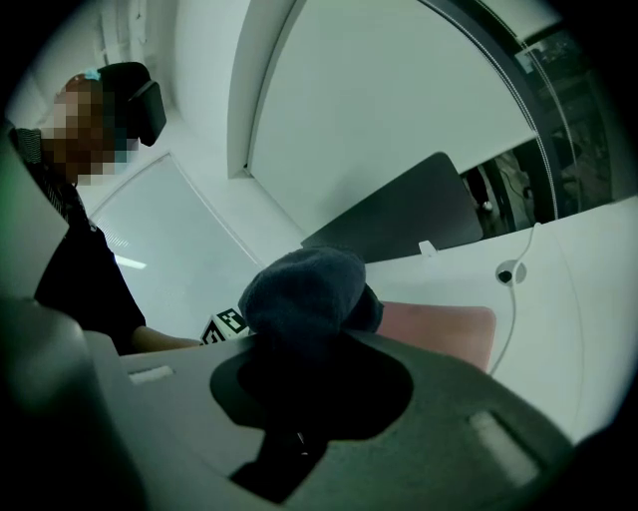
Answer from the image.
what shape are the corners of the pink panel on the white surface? rounded
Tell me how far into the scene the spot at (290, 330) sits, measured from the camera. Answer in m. 0.089
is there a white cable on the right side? yes, a thin white cable runs down over the white surface on the right.
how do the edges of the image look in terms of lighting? the corners are dark and blacked out, like a fisheye vignette.
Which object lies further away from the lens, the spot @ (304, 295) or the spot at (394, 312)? spot at (394, 312)
